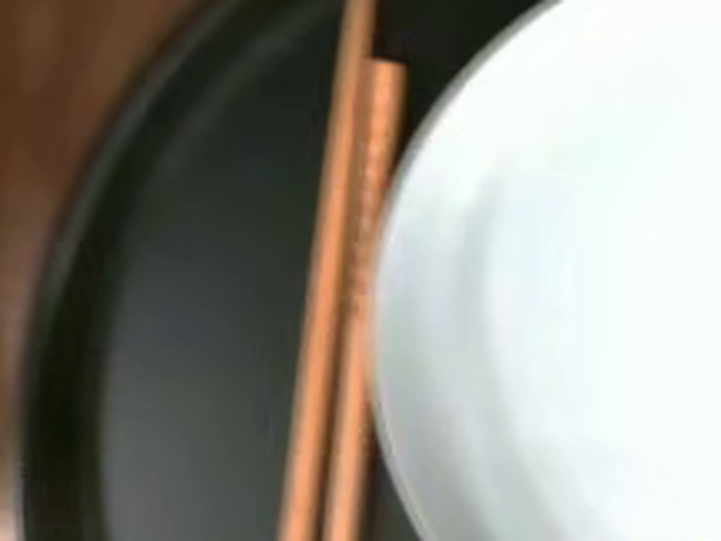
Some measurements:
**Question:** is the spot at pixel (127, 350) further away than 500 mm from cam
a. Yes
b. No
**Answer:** b.

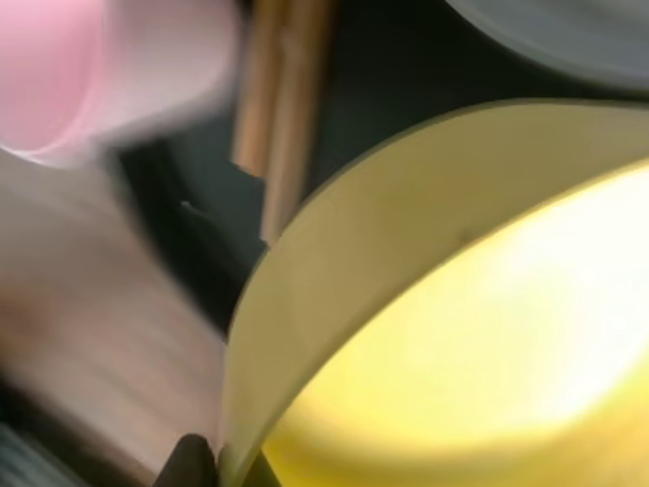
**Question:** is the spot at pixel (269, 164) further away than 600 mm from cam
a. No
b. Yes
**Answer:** a.

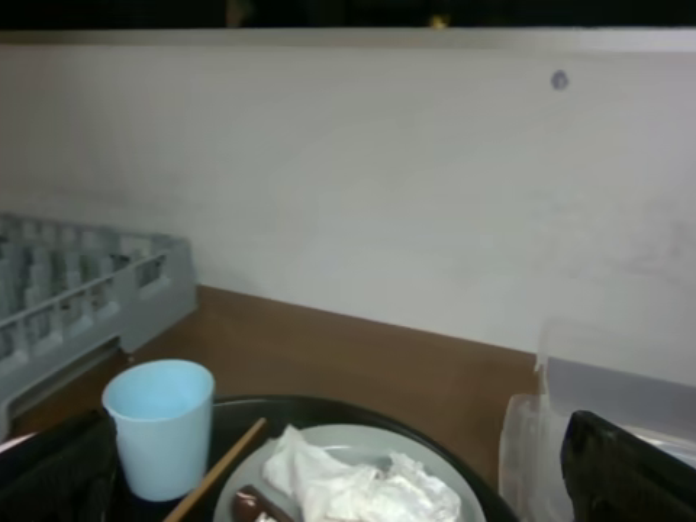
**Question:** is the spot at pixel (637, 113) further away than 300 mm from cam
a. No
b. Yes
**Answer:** b.

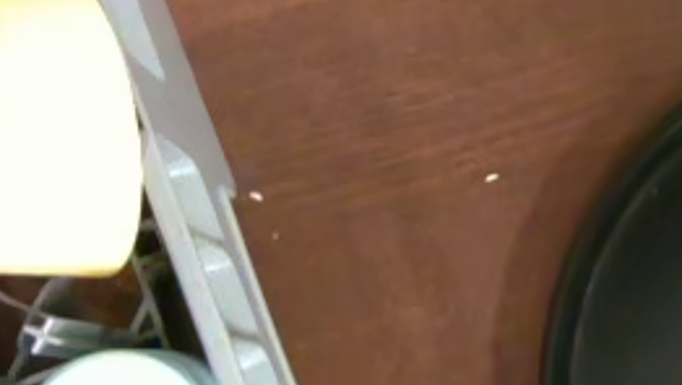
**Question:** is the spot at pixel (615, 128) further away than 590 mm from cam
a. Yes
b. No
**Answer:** b.

